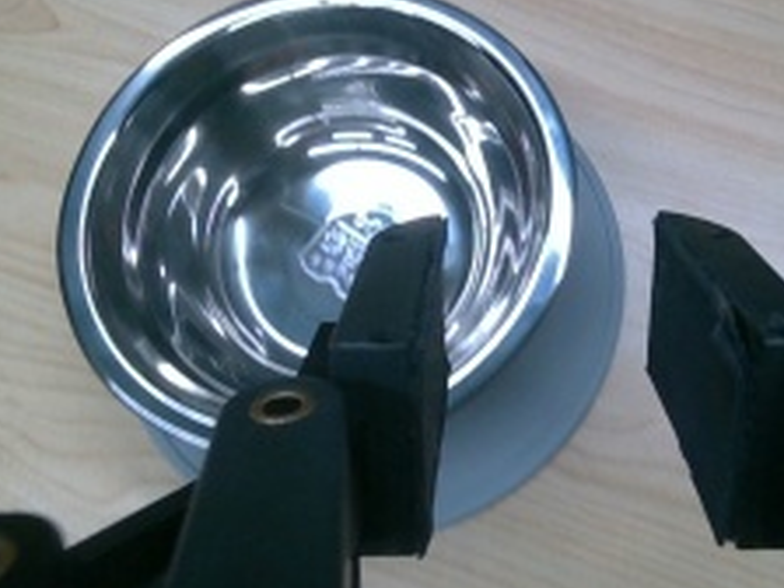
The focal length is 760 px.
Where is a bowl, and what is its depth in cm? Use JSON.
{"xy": [337, 113], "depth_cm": 24.2}
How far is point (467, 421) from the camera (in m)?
0.221
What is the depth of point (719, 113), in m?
0.260
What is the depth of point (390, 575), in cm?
21.0
